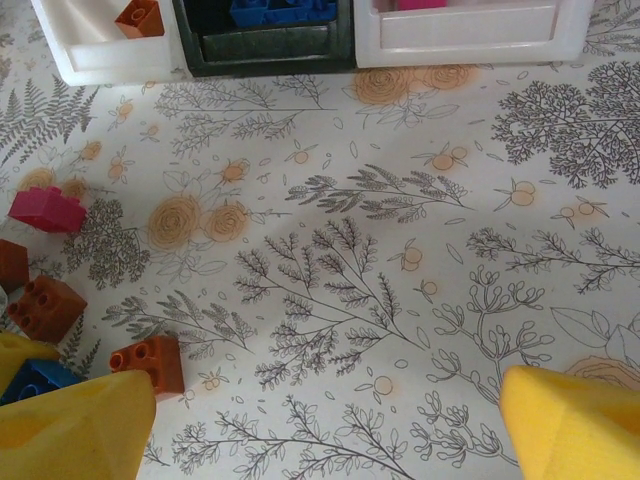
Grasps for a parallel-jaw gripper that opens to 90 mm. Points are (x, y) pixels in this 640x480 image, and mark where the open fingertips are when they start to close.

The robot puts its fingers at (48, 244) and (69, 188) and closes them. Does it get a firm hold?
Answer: Yes

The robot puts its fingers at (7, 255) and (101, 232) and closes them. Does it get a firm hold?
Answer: No

